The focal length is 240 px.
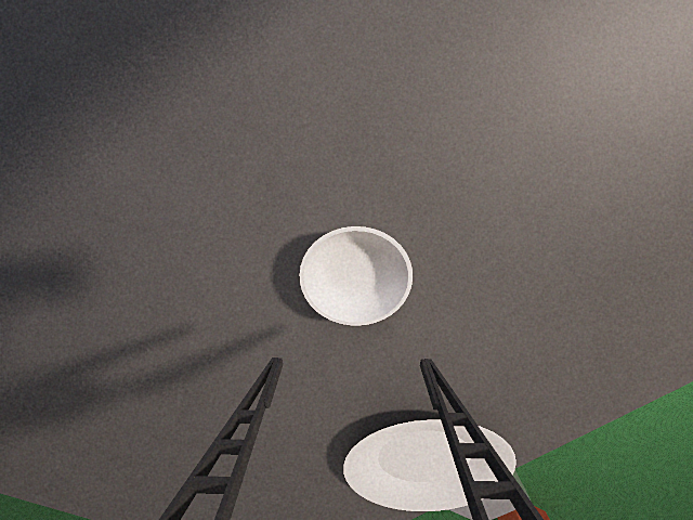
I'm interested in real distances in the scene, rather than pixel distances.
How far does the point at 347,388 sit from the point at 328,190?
0.668ft

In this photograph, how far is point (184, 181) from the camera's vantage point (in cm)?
16.7

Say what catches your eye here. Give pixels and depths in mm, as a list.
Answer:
- bowl (355, 275): 190 mm
- plate (417, 466): 302 mm

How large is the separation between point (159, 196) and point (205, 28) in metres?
0.108

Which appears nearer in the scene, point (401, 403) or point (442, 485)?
point (401, 403)

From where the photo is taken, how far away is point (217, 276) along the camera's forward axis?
0.199 metres

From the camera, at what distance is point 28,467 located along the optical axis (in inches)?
13.41

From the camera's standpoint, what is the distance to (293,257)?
18.9 centimetres

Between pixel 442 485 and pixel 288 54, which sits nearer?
pixel 288 54

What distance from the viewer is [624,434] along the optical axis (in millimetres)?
1242

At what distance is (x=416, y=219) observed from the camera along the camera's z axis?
173 mm

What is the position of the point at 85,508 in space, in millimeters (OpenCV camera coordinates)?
(-431, 410, 392)

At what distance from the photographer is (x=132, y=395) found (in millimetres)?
267

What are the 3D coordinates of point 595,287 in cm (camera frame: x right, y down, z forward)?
(20.1, 2.2, 19.2)

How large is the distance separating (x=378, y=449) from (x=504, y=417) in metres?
0.148

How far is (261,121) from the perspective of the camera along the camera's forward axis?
5.92 inches

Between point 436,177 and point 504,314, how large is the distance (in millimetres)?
136

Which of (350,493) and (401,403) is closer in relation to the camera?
(401,403)
